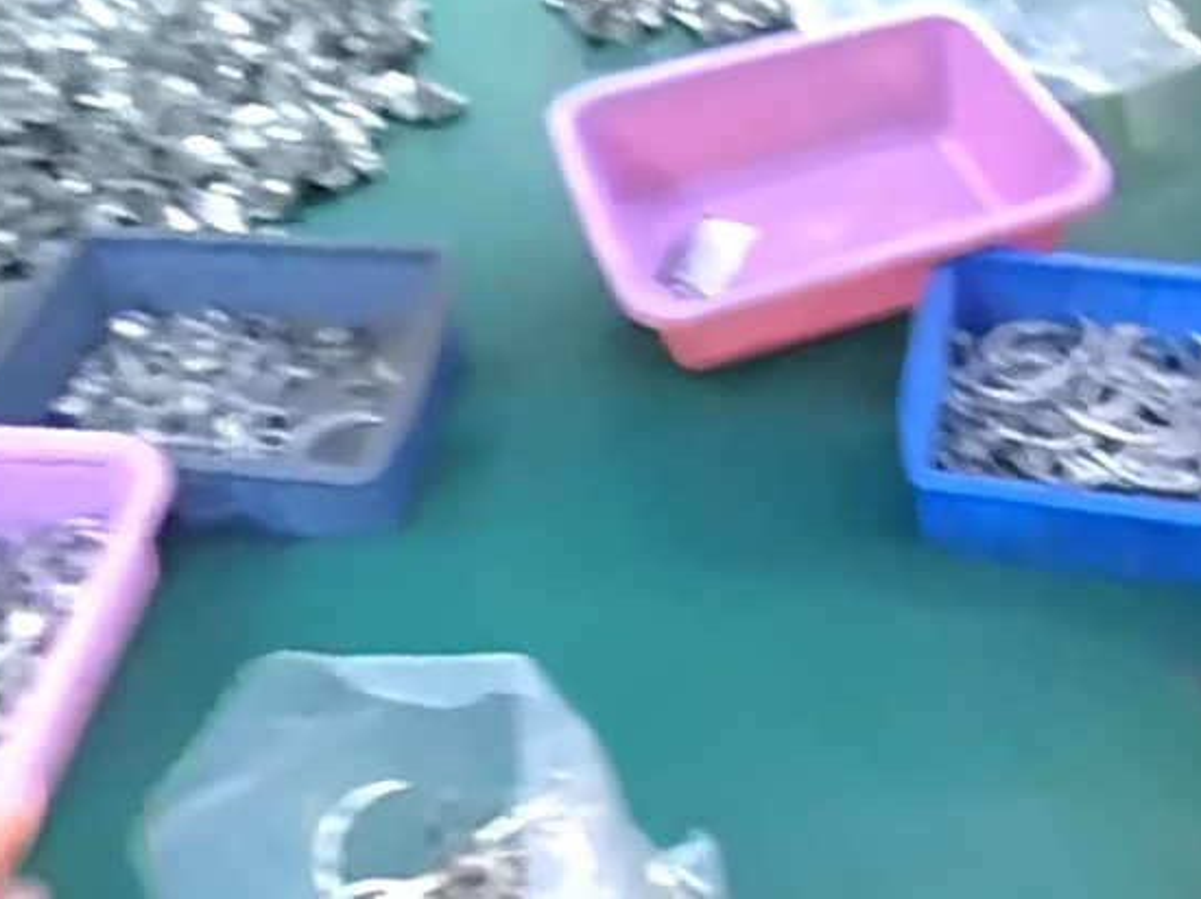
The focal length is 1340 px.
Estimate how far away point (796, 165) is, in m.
0.779
